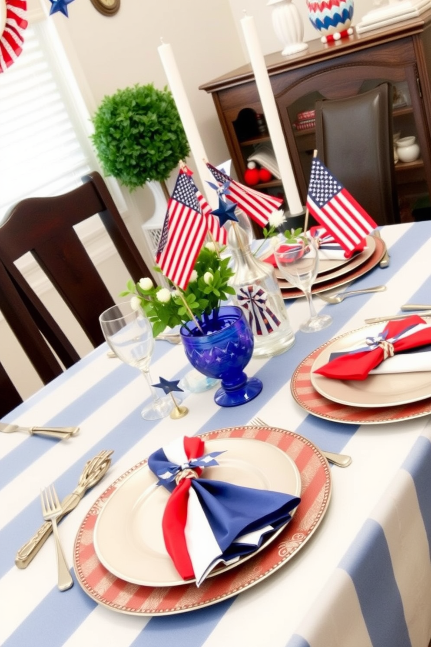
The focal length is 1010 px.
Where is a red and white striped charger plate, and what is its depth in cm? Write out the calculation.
Position in the image: (230, 578)
Edge pixels: (95, 599), (329, 478)
Size in the image = √((329 - 95)² + (599 - 478)²) = 263 px
Physical size ≈ 30.3 cm
Distance = focal length · physical size / size in the image = 1010 · 30.3 / 263 = 116.4 cm
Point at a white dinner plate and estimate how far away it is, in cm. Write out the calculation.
Position in the image: (148, 504)
Edge pixels: (97, 556), (286, 453)
Size in the image = √((286 - 97)² + (556 - 453)²) = 215 px
Physical size ≈ 26.7 cm
Distance = focal length · physical size / size in the image = 1010 · 26.7 / 215 = 125.4 cm
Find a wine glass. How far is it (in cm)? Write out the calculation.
Position in the image: (134, 348)
Edge pixels: (115, 306), (164, 417)
Size in the image = √((164 - 115)² + (417 - 306)²) = 121 px
Physical size ≈ 18.2 cm
Distance = focal length · physical size / size in the image = 1010 · 18.2 / 121 = 151.9 cm
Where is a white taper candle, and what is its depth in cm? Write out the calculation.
Position in the image: (272, 115)
Edge pixels: (246, 15), (297, 213)
Size in the image = √((297 - 246)² + (213 - 15)²) = 204 px
Physical size ≈ 32.9 cm
Distance = focal length · physical size / size in the image = 1010 · 32.9 / 204 = 162.9 cm
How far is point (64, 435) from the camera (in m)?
1.592
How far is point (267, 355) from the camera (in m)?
1.603
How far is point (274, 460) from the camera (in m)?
1.275
